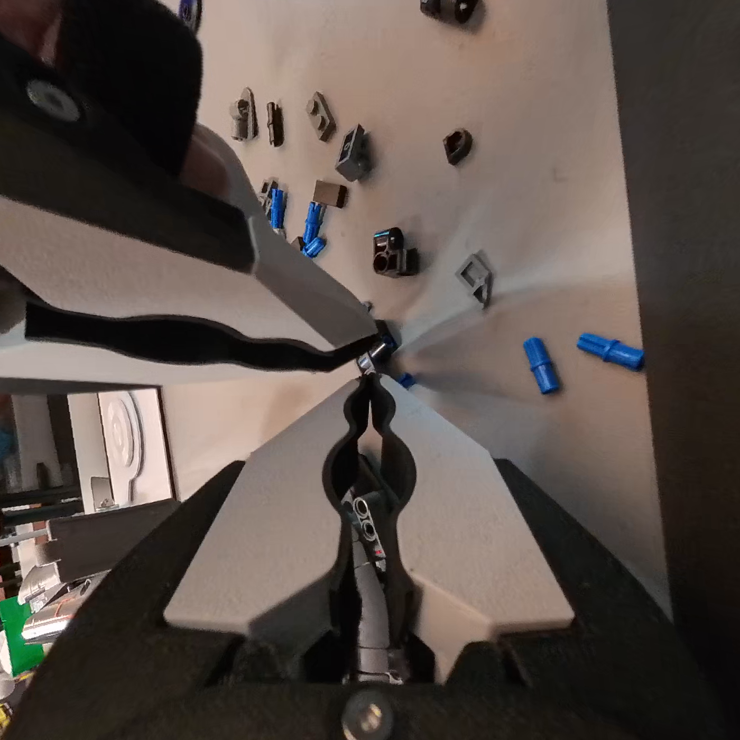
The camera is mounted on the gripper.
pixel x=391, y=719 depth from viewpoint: 0.045 metres
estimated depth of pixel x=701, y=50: 0.082 metres
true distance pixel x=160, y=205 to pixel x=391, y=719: 0.080 metres
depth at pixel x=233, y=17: 0.228 metres
